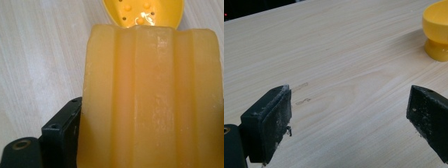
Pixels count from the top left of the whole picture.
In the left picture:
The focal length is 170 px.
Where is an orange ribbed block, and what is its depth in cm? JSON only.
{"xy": [151, 109], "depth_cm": 7.7}
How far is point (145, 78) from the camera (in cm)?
8.0
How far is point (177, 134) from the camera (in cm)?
7.7
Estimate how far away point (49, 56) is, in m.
0.192
